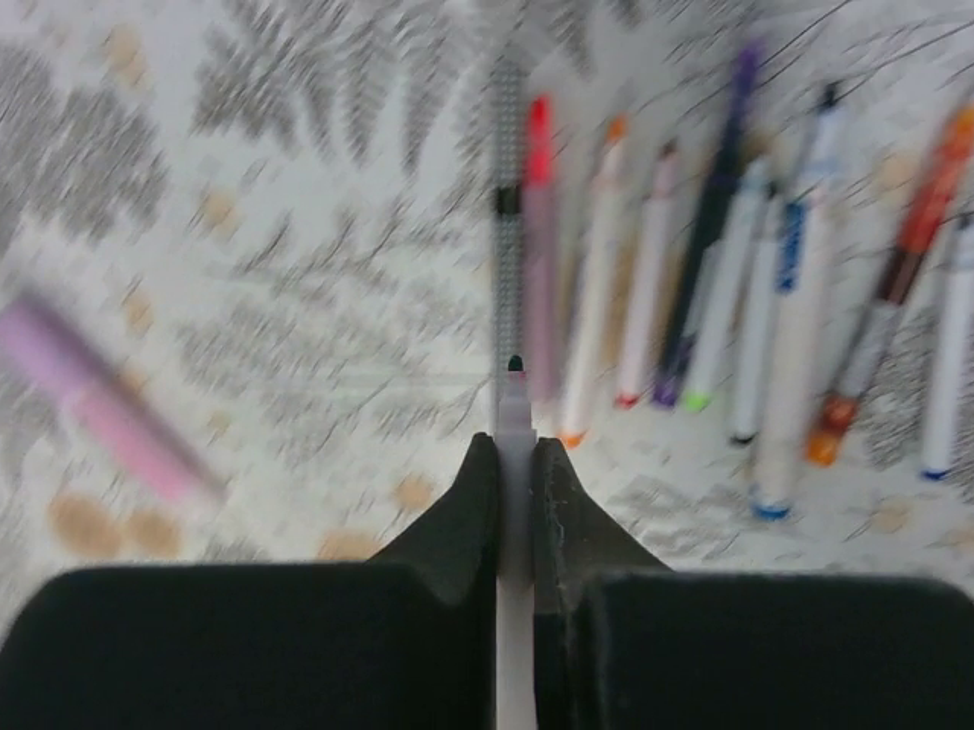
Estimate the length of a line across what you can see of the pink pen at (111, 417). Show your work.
Actual span ≈ 10.6 cm
Endpoints: (6, 308), (185, 495)
Apparent span = √((185 − 6)² + (495 − 308)²) = 259 px
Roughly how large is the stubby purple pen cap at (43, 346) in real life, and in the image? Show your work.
Actual span ≈ 4.5 cm
Endpoints: (6, 309), (84, 387)
Apparent span = √((84 − 6)² + (387 − 309)²) = 110 px
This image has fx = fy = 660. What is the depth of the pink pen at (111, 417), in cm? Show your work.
Distance = focal length × actual span ÷ apparent span = 660 × 10.6 ÷ 259 = 27.0 cm
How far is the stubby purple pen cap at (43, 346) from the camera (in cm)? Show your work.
Distance = focal length × actual span ÷ apparent span = 660 × 4.5 ÷ 110 = 27.0 cm
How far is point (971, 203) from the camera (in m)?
0.189
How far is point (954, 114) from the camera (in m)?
0.182
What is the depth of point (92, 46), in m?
0.227
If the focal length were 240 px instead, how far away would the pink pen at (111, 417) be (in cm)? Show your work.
Distance = focal length × actual span ÷ apparent span = 240 × 10.6 ÷ 259 = 9.8 cm
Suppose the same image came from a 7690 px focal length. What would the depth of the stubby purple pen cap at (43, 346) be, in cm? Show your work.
Distance = focal length × actual span ÷ apparent span = 7690 × 4.5 ÷ 110 = 314.6 cm
